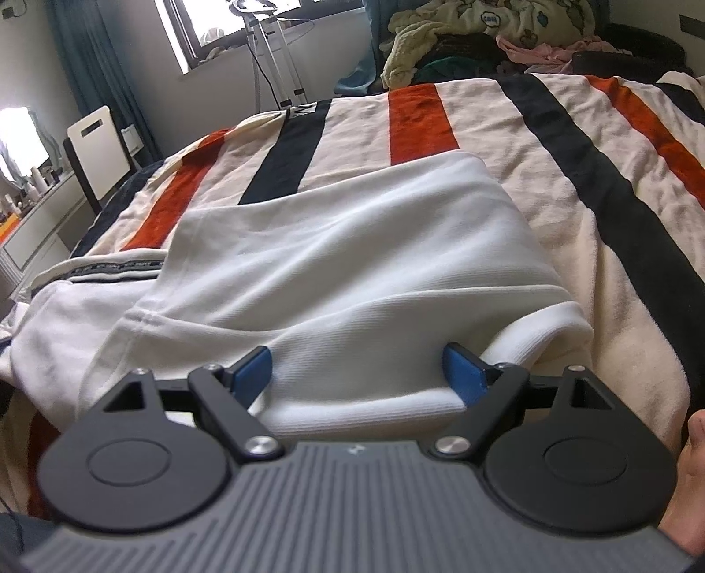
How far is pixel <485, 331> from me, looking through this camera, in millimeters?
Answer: 136 mm
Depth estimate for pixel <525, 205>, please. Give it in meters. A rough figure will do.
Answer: 0.27 m
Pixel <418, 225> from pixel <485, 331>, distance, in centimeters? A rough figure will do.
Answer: 7 cm
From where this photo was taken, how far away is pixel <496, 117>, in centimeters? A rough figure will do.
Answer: 42 cm
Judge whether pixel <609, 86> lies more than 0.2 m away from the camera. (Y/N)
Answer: Y
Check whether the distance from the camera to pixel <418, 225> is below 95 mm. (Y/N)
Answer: N
